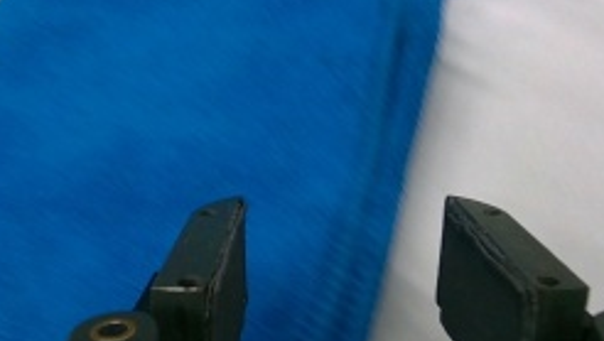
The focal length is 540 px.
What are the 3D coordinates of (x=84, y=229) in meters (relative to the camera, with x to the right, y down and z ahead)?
(-0.060, 0.016, 0.146)

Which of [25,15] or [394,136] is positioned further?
[25,15]

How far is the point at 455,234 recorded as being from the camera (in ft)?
0.298

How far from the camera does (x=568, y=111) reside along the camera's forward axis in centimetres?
15.3

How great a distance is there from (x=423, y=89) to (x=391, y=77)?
10mm

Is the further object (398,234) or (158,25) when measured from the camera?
(158,25)

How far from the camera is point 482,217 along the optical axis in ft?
0.294

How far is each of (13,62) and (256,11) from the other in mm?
87

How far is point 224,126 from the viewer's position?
16.0 cm

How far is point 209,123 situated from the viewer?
0.162 m

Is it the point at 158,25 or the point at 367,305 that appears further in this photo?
the point at 158,25

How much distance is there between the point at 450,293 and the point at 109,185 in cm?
10.5

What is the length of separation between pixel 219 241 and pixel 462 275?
4.0 cm

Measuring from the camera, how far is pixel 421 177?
0.149m

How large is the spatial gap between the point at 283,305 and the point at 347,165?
0.156 feet

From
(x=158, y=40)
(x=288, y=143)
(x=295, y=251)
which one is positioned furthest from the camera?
(x=158, y=40)

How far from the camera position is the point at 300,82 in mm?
162

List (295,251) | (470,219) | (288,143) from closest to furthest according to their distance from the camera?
(470,219) → (295,251) → (288,143)

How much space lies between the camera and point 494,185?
0.473 ft

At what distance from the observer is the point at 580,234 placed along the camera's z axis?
0.440 ft

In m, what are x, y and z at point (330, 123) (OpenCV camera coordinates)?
(0.008, -0.013, 0.153)

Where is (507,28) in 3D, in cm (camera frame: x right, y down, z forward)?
(6.5, -4.5, 17.2)

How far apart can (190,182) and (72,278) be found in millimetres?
40
